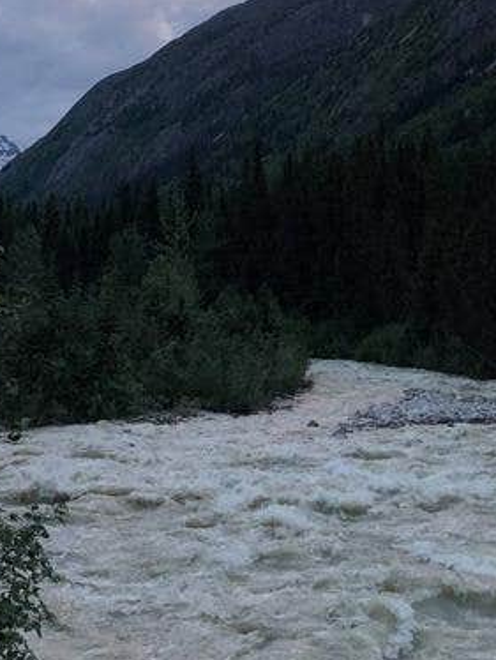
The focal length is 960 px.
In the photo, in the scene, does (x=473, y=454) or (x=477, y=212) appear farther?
(x=477, y=212)

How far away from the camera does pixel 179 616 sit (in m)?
8.46

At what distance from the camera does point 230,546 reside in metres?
10.4

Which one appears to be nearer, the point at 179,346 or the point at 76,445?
the point at 76,445

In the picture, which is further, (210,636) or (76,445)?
(76,445)

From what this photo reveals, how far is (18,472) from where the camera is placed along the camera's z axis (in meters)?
14.2

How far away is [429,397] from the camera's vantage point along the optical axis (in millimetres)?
26066

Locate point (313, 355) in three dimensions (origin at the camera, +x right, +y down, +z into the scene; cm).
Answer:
(317, 109, 4668)

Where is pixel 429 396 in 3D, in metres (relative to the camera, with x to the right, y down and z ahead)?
(4.97, 1.73, 26.60)

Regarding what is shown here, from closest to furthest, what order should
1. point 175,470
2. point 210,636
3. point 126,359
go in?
1. point 210,636
2. point 175,470
3. point 126,359

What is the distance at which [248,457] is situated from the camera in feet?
51.9

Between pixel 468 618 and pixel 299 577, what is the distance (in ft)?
5.58

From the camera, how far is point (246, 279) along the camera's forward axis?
204 feet

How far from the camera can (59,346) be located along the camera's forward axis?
71.7 feet

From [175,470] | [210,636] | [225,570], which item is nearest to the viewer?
[210,636]

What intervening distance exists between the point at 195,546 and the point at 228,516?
4.15 ft

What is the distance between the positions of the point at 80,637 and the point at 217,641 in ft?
3.51

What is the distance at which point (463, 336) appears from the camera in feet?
132

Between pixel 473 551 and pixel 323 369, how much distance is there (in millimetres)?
27741

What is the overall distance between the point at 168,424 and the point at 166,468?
6068 mm

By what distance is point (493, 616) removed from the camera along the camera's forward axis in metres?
8.28

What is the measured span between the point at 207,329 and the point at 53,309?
7695 mm

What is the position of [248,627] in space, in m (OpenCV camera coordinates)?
(0.02, 2.30, 8.15)
